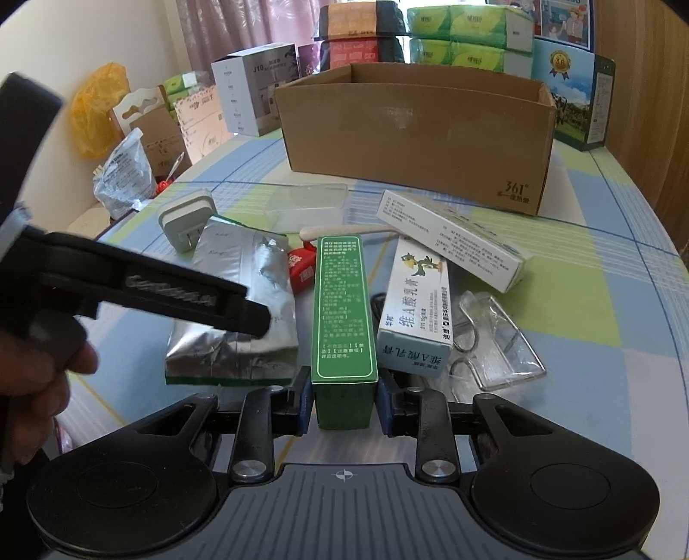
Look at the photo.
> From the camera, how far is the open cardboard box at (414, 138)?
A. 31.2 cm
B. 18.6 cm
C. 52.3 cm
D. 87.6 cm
A. 31.2 cm
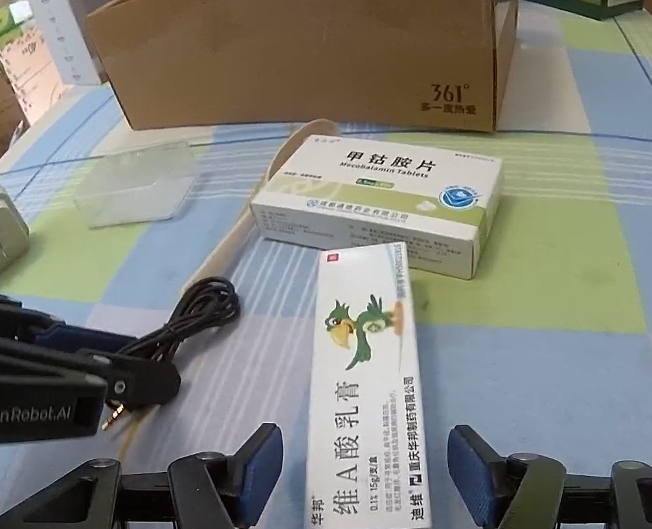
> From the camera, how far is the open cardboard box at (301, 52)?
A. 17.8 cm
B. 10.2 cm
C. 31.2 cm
C. 31.2 cm
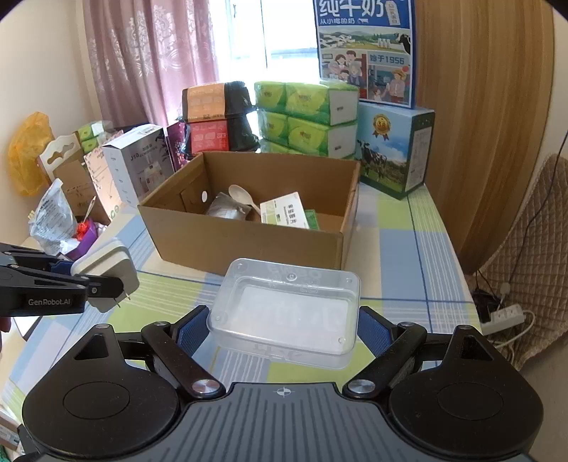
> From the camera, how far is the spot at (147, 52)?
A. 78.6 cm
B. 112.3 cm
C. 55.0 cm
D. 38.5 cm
B. 112.3 cm
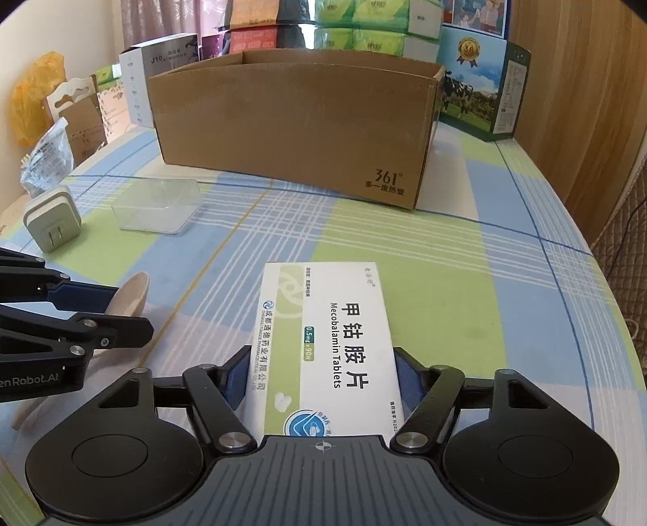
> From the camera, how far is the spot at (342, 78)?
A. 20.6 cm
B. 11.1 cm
A. 20.6 cm
